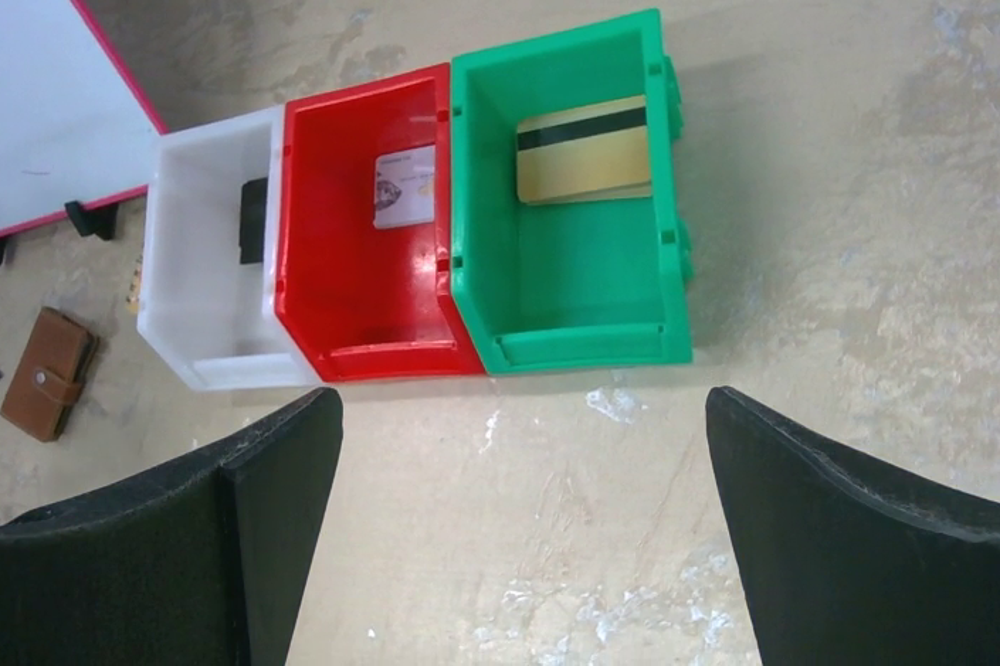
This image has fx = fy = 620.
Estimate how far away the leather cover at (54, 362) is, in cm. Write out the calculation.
True size ≈ 10.7 cm
Endpoints: (26, 431), (73, 320)
Size in the image = sqrt((73 - 26)^2 + (431 - 320)^2) = 121 px
Depth = focal length * true size / size in the image = 620 * 10.7 / 121 = 54.8 cm
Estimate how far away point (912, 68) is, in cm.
34.1
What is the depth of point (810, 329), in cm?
34.0
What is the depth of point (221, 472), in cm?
9.3
